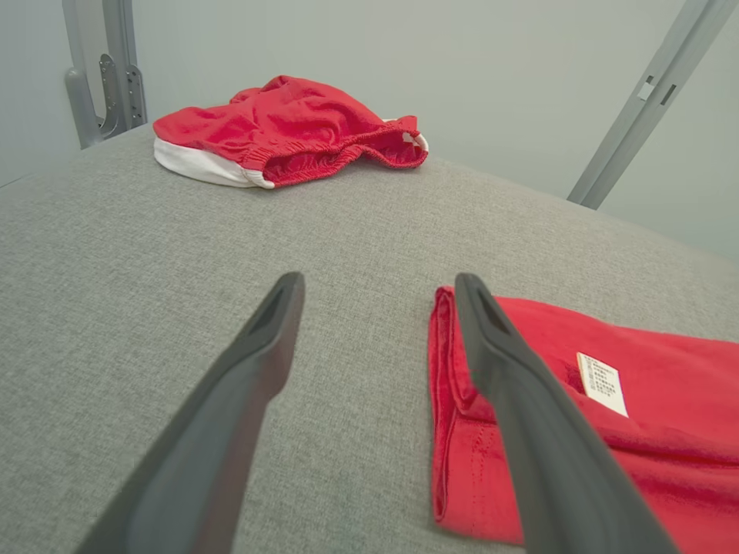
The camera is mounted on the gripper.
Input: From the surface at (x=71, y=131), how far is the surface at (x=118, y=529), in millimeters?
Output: Looks like 866 millimeters.
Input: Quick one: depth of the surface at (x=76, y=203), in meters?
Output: 0.241 meters, roughly.
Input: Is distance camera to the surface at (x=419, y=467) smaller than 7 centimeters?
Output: No.
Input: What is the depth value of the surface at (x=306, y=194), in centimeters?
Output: The camera is 29.8 centimeters from the surface at (x=306, y=194).
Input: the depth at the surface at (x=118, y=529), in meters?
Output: About 0.052 meters.
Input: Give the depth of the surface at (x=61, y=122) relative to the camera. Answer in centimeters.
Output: About 64.9 centimeters from the camera.
